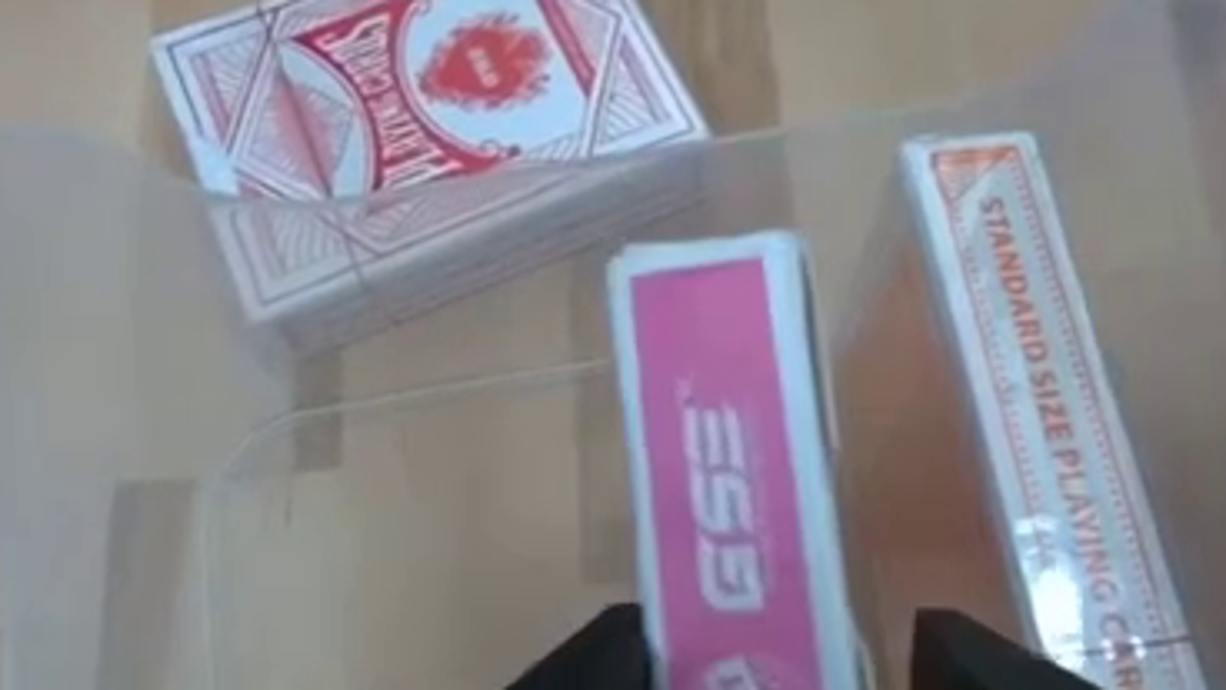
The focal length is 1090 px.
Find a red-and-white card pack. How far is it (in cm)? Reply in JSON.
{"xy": [464, 61], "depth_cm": 20.7}
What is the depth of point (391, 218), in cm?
19.7
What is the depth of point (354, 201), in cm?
19.8
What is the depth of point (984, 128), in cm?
22.6
